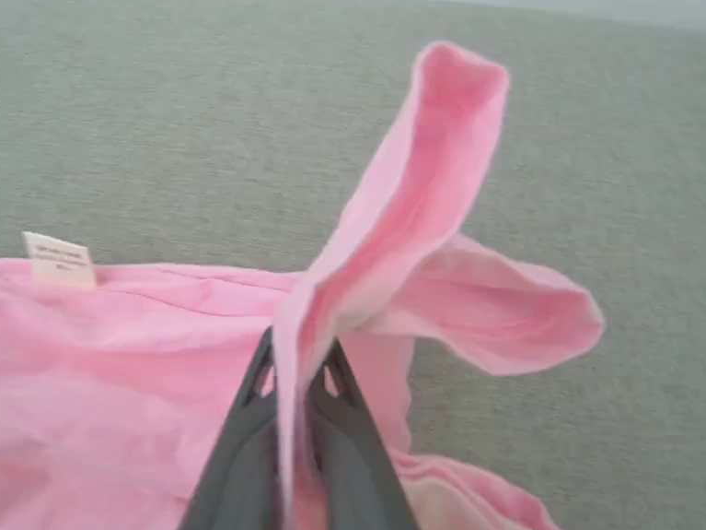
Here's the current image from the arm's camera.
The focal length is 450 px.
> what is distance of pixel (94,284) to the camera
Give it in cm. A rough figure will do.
Approx. 19 cm
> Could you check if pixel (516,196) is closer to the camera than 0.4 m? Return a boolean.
True
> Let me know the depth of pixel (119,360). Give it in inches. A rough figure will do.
Approx. 7 in
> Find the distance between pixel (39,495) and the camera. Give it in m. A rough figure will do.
Approx. 0.15 m
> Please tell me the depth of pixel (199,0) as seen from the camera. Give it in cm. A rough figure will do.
Approx. 33 cm
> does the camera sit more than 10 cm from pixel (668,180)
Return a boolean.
True
